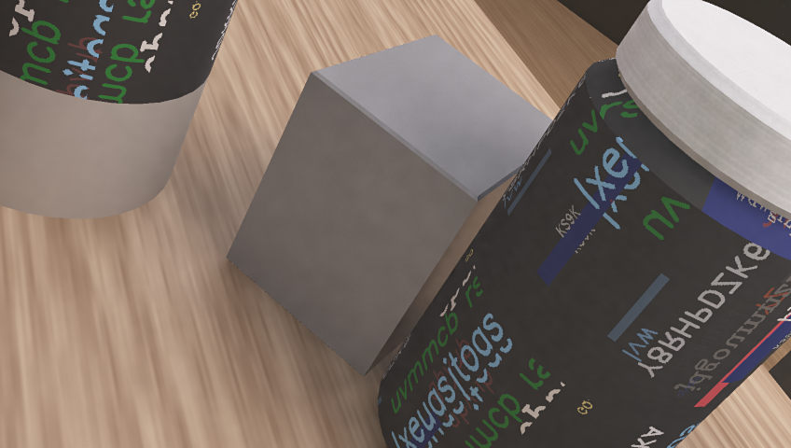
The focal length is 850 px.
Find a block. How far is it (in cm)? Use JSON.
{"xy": [381, 191], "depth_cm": 21.4}
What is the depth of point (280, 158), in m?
0.23
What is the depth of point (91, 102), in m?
0.21
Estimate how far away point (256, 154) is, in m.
0.30
